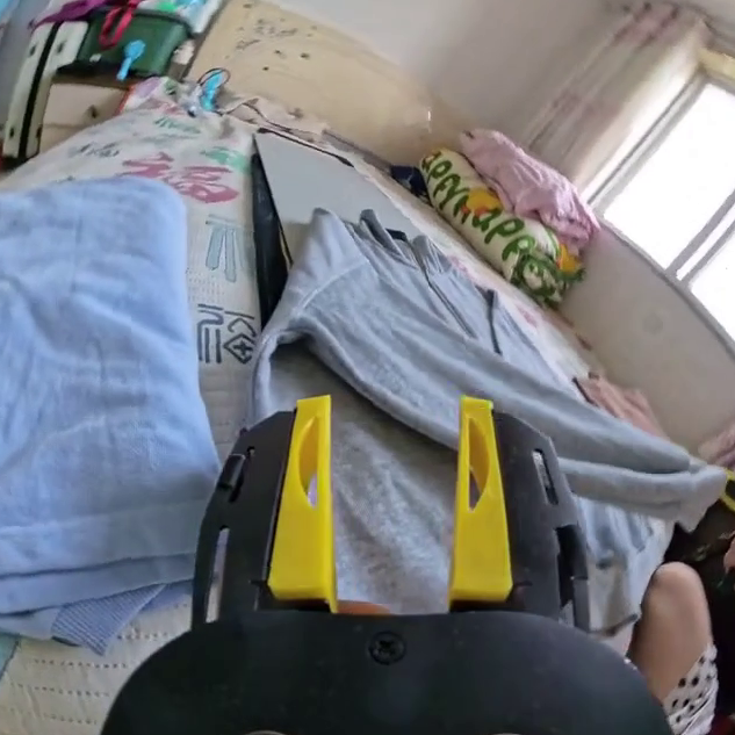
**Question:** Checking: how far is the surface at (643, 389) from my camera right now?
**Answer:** 48.6 in

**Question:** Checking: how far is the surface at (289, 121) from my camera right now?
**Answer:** 54.1 in

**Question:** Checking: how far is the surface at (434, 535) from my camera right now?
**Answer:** 9.0 in

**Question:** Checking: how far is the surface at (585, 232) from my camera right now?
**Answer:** 55.9 in

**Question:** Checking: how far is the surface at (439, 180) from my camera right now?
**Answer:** 63.4 in

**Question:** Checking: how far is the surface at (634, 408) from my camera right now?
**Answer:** 32.9 in

